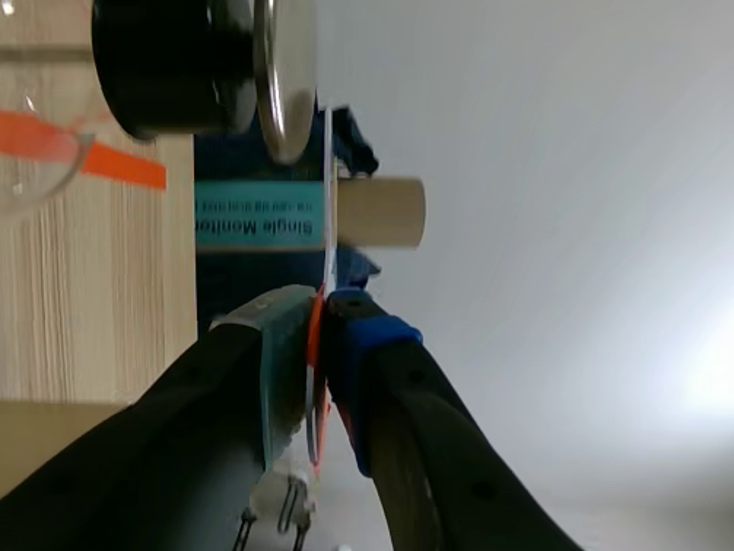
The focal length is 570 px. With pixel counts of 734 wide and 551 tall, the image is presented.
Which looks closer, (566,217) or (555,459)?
(566,217)

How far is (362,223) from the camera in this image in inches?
24.21

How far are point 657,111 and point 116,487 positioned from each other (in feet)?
3.73

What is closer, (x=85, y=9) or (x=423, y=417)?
(x=423, y=417)

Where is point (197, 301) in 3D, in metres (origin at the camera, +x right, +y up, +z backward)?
(-0.161, -0.024, -0.543)

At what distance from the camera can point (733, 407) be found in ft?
5.38

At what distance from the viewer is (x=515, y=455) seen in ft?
6.51

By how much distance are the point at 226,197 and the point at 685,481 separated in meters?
2.13

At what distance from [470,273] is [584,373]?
52.5cm

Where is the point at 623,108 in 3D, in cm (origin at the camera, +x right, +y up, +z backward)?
(45.7, 29.8, -101.2)

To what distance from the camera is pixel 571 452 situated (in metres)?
1.93

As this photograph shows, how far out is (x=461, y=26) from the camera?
938 mm

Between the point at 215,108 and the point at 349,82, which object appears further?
the point at 349,82

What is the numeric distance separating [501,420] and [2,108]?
174.5 cm

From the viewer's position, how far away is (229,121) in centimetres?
13.0

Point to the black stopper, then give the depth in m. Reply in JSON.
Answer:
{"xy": [178, 50], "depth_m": 0.118}

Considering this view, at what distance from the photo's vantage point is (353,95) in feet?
3.39

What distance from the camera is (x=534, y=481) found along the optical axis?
83.68 inches
